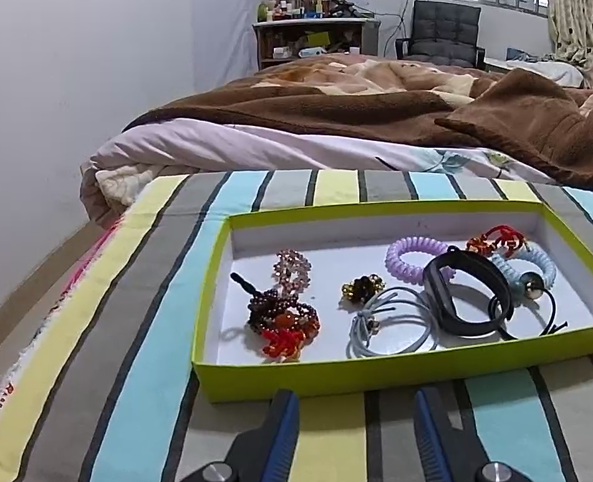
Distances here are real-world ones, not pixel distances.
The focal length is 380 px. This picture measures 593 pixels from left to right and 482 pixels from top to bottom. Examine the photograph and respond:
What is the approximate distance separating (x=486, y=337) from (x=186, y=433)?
0.19 metres

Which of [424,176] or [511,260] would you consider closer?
[511,260]

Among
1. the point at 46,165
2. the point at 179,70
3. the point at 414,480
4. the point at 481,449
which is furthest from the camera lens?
the point at 179,70

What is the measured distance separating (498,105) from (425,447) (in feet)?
2.59

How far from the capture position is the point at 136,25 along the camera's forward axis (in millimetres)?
1346

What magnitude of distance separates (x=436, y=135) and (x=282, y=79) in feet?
1.73

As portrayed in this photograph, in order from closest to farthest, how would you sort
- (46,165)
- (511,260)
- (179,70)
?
(511,260), (46,165), (179,70)

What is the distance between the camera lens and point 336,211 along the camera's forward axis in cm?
30.3

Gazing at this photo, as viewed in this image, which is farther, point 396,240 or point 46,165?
point 46,165

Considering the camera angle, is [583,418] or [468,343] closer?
[583,418]

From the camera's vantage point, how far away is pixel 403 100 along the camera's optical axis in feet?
2.49

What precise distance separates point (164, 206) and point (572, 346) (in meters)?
0.39

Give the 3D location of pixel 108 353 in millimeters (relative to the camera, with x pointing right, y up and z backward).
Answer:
(-131, -71, -232)

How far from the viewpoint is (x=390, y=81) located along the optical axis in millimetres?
1097

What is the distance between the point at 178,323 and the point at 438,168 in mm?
454

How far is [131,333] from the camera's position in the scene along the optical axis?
0.25 metres

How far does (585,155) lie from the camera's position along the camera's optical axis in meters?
0.51

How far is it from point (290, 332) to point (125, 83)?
156.1cm

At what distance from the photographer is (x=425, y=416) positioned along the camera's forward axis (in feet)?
0.31

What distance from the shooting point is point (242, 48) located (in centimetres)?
218.6

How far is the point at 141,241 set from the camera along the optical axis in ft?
1.14

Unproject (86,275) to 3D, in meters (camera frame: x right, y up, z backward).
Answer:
(-0.188, -0.024, -0.305)

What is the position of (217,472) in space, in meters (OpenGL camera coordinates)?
(-0.019, -0.049, -0.072)
